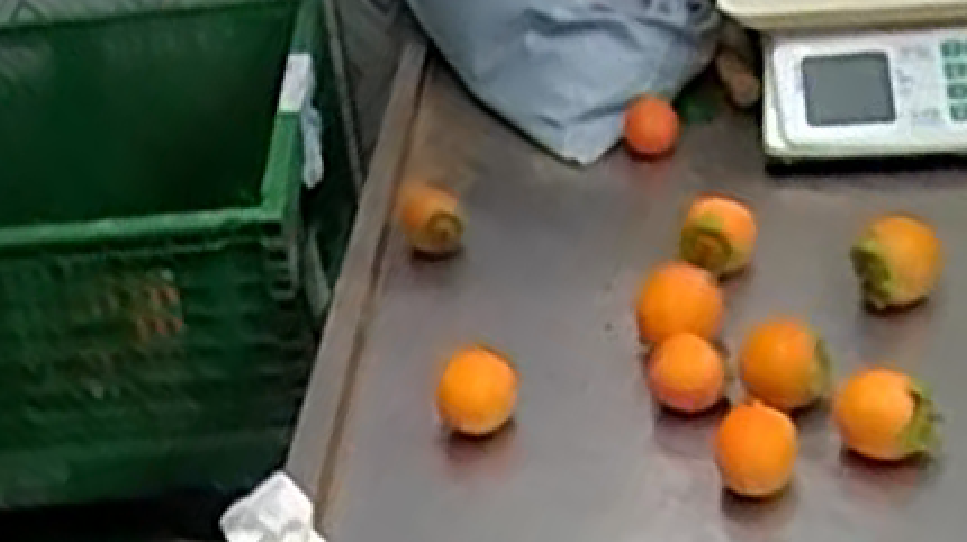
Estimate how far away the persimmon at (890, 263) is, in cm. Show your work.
Edges: (894, 214), (894, 312)
Physical span: about 5.6 cm
Span in the image = 312 - 214 = 98 px
Focal length: about 1560 px
Distance from the camera = focal length * physical span / span in the image = 1560 * 5.6 / 98 = 89.1 cm
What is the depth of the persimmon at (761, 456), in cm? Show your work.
Edges: (756, 400), (756, 500)
Physical span: about 4.9 cm
Span in the image = 500 - 400 = 100 px
Distance from the camera = focal length * physical span / span in the image = 1560 * 4.9 / 100 = 76.4 cm
